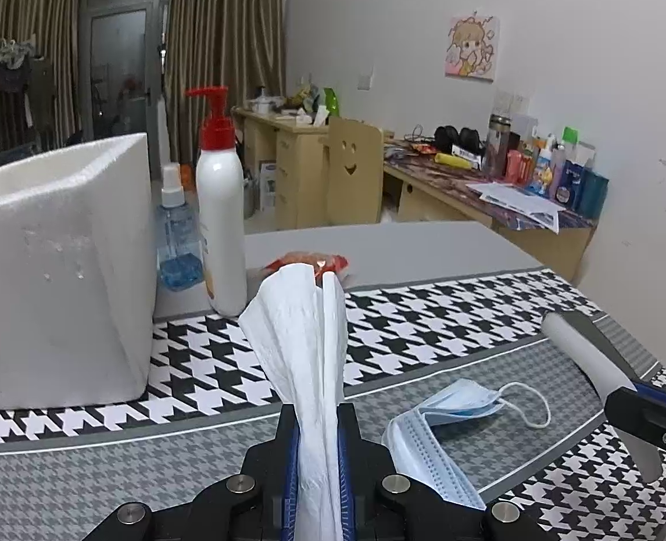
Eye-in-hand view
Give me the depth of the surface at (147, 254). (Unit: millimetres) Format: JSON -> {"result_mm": 285}
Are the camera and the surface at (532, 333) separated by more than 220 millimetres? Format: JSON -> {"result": true}
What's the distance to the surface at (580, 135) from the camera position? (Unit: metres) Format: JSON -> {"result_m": 0.915}
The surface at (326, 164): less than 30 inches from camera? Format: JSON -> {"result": false}
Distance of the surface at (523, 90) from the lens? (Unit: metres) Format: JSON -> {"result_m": 1.079}
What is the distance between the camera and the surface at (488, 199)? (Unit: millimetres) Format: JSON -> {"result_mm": 790}
